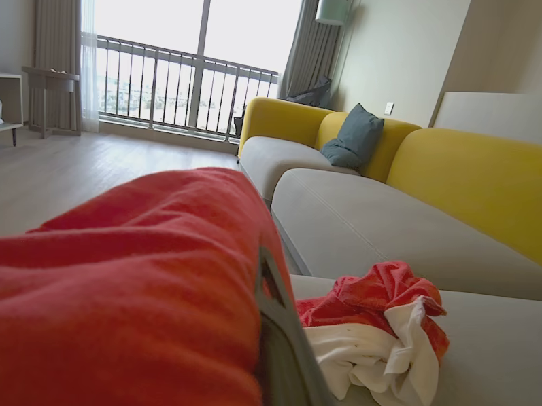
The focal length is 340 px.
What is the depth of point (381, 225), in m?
0.950
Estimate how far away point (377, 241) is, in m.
0.863
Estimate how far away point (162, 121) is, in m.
3.730
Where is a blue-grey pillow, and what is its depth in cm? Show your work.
Location: (359, 136)
Edge pixels: (337, 165), (375, 116)
Span in the image = sqrt((375 - 337)^2 + (165 - 116)^2) = 62 px
Actual span ≈ 33.3 cm
Distance = focal length * actual span / span in the image = 340 * 33.3 / 62 = 182.6 cm
